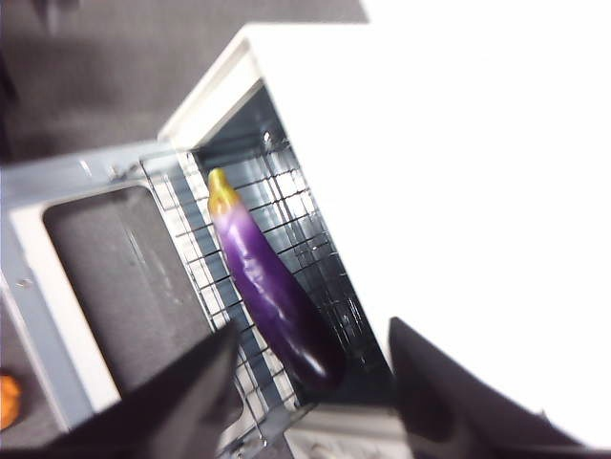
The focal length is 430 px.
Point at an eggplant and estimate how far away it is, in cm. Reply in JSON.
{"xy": [272, 286], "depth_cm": 33.7}
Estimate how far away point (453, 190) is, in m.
0.370
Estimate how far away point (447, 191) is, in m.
0.362
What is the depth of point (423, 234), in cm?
32.7
